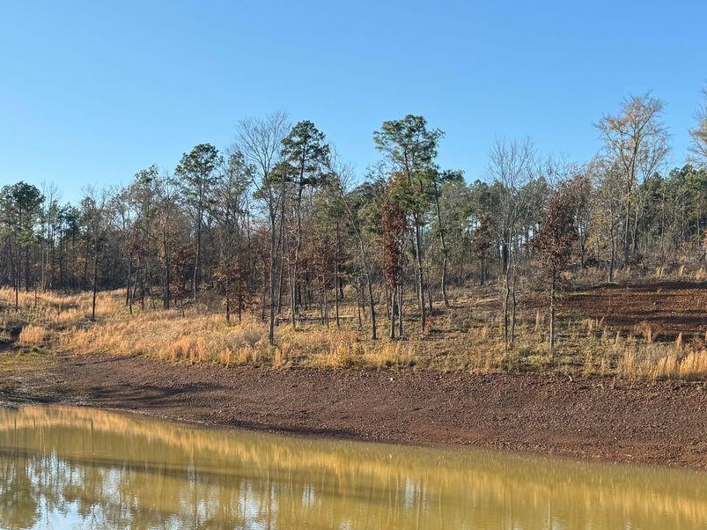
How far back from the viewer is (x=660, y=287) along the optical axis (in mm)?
40021

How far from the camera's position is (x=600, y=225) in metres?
55.4

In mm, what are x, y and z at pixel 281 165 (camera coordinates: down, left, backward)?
(-4993, 3824, -41145)

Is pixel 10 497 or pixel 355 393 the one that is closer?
pixel 10 497

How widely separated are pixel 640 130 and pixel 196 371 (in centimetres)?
3119

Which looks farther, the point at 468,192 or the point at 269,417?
the point at 468,192

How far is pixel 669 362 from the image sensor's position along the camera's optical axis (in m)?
25.5

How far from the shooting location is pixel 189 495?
16.3 meters

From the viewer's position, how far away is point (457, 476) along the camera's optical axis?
19123 millimetres

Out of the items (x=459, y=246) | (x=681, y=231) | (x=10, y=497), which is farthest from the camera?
(x=681, y=231)

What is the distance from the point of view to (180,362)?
36.2 meters

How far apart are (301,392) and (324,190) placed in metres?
20.7

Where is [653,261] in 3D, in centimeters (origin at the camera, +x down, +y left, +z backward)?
(1, -1798, -5103)

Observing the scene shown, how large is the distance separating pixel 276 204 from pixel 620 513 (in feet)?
106

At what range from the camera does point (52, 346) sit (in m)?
45.8

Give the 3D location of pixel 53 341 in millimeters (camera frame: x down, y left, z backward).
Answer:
(4690, 18584, -47016)

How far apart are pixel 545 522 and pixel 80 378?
27992 mm

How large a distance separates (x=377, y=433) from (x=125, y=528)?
41.3 feet

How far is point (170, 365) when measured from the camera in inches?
1420

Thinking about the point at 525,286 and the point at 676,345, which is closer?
the point at 676,345

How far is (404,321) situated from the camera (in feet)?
131

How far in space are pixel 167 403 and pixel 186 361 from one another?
15.9 ft

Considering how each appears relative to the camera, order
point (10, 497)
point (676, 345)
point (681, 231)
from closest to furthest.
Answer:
point (10, 497), point (676, 345), point (681, 231)
